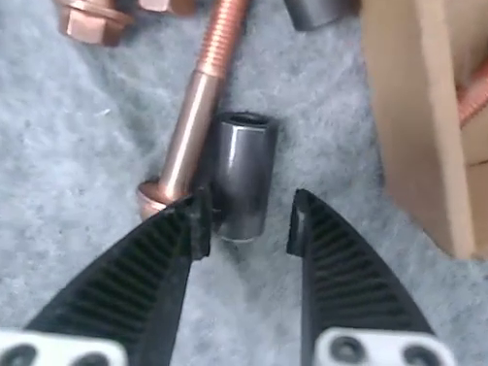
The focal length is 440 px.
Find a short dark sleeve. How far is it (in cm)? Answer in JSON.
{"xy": [244, 170], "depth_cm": 12.1}
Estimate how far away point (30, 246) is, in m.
0.133
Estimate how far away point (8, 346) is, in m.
0.072
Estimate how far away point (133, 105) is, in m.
0.128
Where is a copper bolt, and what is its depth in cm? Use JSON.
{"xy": [199, 93], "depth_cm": 12.4}
